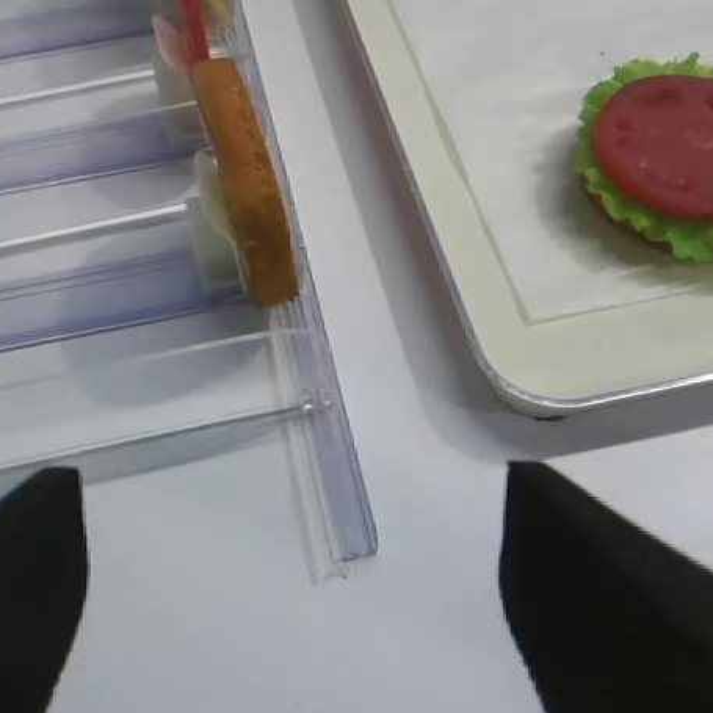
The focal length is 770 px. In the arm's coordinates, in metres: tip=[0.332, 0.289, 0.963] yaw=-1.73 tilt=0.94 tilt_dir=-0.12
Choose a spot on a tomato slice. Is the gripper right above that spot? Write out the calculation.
Tomato slice: pixel (691, 144)
Spot straight below the gripper: (316, 681)
Offset right in the picture ~ 0.167 m
Offset up in the picture ~ 0.207 m
Picture right, in the arm's axes = (cos(yaw), sin(yaw)) = (cos(-1.73), sin(-1.73)) = (-0.159, -0.987)
Picture up, in the arm's axes = (-sin(yaw), cos(yaw)) = (0.987, -0.159)
Move = offset right * picture right + offset up * picture up = 0.167 * (-0.159, -0.987) + 0.207 * (0.987, -0.159) = (0.178, -0.198) m
Goal = tip + move = (0.332, 0.289) + (0.178, -0.198) = (0.510, 0.091) m
Distance to move = sqrt(0.178**2 + (-0.198)**2) = 0.266 m
Lined up (within 0.02 m)? 0.266 >= 0.02, so no
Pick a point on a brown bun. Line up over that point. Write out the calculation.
Brown bun: pixel (253, 196)
Spot straight below the gripper: (316, 681)
Offset right in the picture ~ -0.017 m
Offset up in the picture ~ 0.141 m
Picture right, in the arm's axes = (cos(yaw), sin(yaw)) = (cos(-1.73), sin(-1.73)) = (-0.159, -0.987)
Picture up, in the arm's axes = (-sin(yaw), cos(yaw)) = (0.987, -0.159)
Move = offset right * picture right + offset up * picture up = -0.017 * (-0.159, -0.987) + 0.141 * (0.987, -0.159) = (0.142, -0.006) m
Goal = tip + move = (0.332, 0.289) + (0.142, -0.006) = (0.474, 0.283) m
Distance to move = sqrt(0.142**2 + (-0.006)**2) = 0.142 m
Lined up before the move (within 0.02 m)? 0.142 >= 0.02, so no
